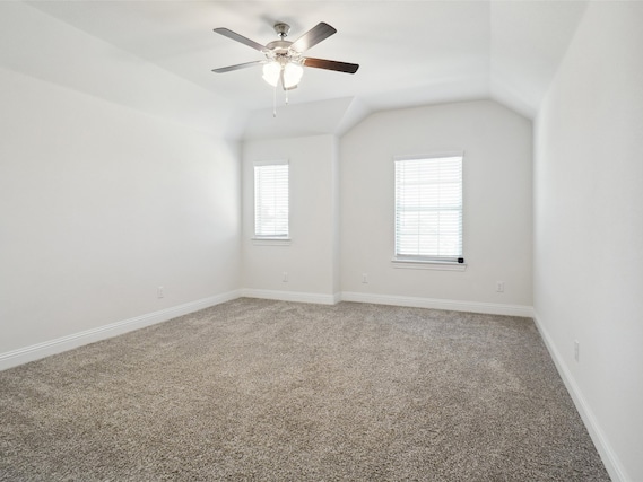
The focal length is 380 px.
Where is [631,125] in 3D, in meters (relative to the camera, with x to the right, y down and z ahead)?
(1.28, -0.48, 1.62)

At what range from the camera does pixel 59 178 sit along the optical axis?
3.39m

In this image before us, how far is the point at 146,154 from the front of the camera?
4.29 meters

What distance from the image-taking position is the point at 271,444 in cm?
198

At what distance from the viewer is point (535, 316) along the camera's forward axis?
4.53 metres

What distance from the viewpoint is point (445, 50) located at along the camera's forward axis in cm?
348

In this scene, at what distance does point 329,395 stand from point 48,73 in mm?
3523

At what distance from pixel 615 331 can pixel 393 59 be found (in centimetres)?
295

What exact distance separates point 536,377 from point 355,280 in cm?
297

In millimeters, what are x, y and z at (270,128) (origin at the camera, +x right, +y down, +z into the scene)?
(-750, -1656, 5526)

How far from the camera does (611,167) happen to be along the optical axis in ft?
6.03

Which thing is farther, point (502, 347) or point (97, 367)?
point (502, 347)

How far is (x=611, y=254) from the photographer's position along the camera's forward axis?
1822 millimetres

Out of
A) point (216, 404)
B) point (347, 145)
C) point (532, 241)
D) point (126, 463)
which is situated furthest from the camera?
point (347, 145)

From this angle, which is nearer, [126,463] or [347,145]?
[126,463]

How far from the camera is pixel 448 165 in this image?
504 centimetres

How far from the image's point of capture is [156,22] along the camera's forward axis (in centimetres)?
290

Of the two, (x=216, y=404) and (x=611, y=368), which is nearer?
(x=611, y=368)

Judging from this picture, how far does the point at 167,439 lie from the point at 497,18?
352cm

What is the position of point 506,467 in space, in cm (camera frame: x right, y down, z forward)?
(87, 107, 181)

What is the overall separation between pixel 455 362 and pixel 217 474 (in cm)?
216

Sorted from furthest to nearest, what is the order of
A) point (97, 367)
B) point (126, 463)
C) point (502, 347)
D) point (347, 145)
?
point (347, 145) → point (502, 347) → point (97, 367) → point (126, 463)

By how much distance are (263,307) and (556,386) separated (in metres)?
3.49
